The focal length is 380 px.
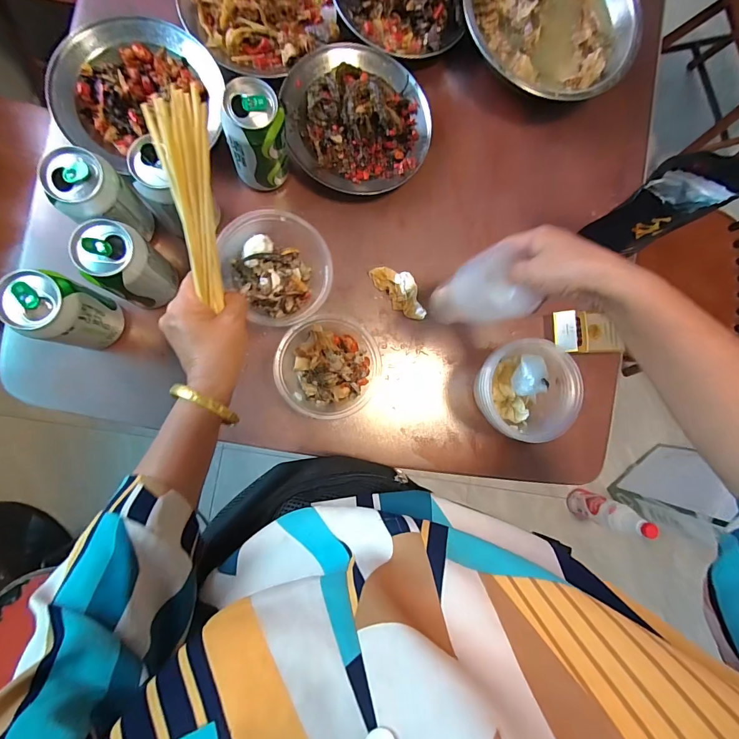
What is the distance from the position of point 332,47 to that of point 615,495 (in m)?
1.494

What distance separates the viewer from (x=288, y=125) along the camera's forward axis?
0.479 m

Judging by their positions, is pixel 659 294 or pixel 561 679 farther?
pixel 659 294

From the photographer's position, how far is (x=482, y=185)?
0.536 m

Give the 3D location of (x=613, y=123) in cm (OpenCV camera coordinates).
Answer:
(35.9, -36.2, 56.4)

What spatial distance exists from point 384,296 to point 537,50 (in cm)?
40.6

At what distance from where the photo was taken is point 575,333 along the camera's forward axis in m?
0.505

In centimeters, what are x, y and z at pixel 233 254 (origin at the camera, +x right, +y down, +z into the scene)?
(-14.9, -12.5, 41.8)

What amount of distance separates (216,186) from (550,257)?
400 millimetres

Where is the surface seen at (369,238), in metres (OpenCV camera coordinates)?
(0.000, -0.175, 0.509)

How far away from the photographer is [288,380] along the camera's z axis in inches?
18.56

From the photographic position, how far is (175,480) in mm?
291

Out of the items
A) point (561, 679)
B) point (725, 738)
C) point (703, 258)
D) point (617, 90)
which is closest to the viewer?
point (725, 738)

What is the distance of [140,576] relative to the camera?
0.257 meters

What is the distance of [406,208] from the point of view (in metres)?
0.523

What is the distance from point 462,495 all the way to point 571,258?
1.126 metres

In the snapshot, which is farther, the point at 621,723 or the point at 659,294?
the point at 659,294

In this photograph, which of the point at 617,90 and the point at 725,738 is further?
the point at 617,90

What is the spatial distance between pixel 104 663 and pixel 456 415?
0.417 meters

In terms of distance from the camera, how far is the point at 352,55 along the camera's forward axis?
488mm

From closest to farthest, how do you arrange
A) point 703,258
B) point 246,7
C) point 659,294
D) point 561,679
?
1. point 561,679
2. point 659,294
3. point 246,7
4. point 703,258

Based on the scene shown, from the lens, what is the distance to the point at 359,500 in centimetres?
32.0

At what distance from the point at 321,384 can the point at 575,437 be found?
0.360 meters
